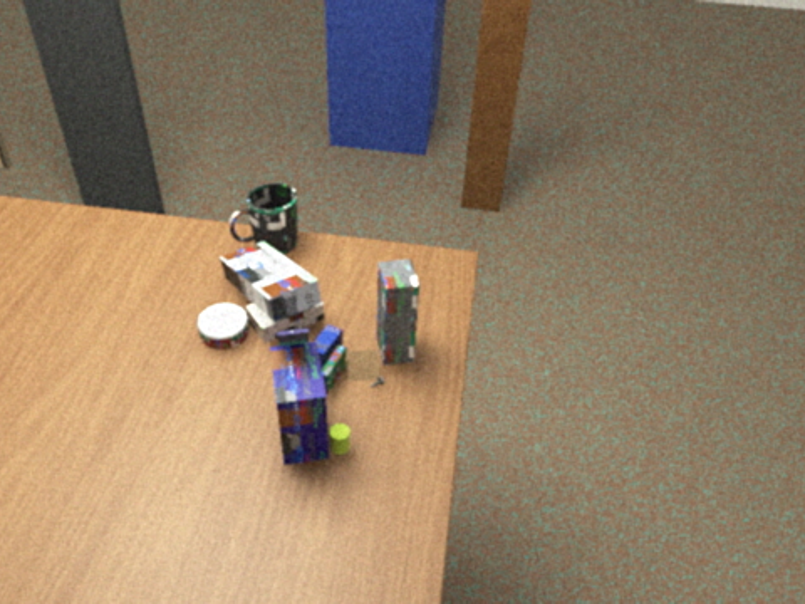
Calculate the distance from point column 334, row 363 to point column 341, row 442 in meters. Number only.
0.15
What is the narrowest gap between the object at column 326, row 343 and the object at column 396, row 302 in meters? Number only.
0.06
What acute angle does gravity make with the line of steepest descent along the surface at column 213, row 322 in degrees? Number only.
90
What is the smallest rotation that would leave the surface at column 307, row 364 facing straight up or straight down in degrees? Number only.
0
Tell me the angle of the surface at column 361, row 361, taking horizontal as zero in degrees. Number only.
56
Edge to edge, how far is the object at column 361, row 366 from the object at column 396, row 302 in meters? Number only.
0.01
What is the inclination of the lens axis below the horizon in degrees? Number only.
42
